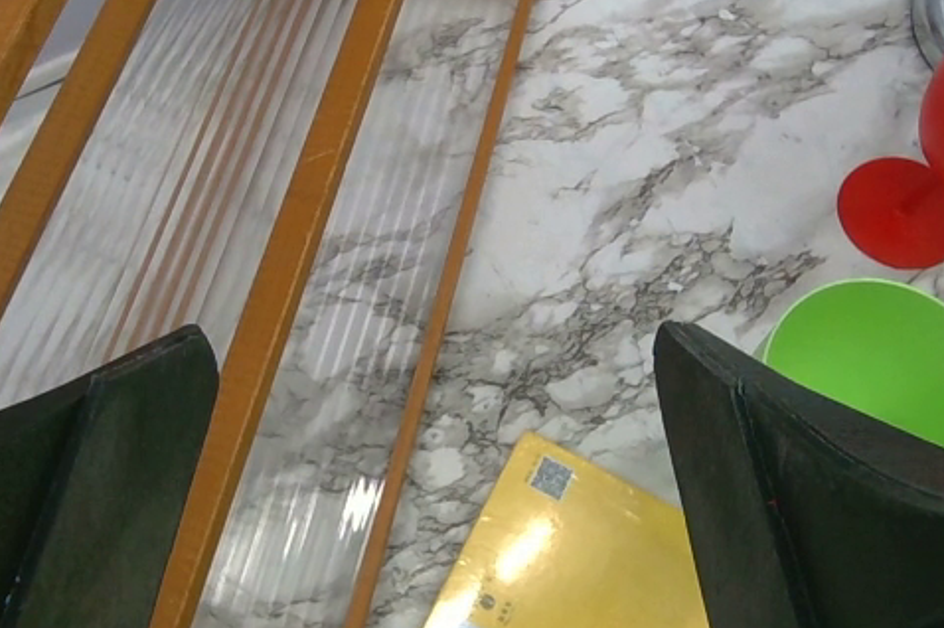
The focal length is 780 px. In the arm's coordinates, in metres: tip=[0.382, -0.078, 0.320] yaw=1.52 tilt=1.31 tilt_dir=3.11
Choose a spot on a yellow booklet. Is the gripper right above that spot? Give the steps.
Yellow booklet: at (567, 609)
Going straight down, the gripper lands at: (498, 511)
Error right in the image ≈ 0.034 m
Error up in the image ≈ -0.048 m
Image right, in the arm's axes = (cos(yaw), sin(yaw)) = (cos(1.52), sin(1.52)) = (0.051, 0.999)
Image up, in the arm's axes = (-sin(yaw), cos(yaw)) = (-0.999, 0.051)
Move = error right × image right + error up × image up = 0.034 × (0.051, 0.999) + (-0.048) × (-0.999, 0.051) = (0.050, 0.032) m
Goal = tip + move = (0.382, -0.078) + (0.050, 0.032) = (0.432, -0.046) m
Distance to move = √(0.050² + 0.032²) = 0.059 m
Lined up (within 0.02 m)? 0.059 ≥ 0.02, so no
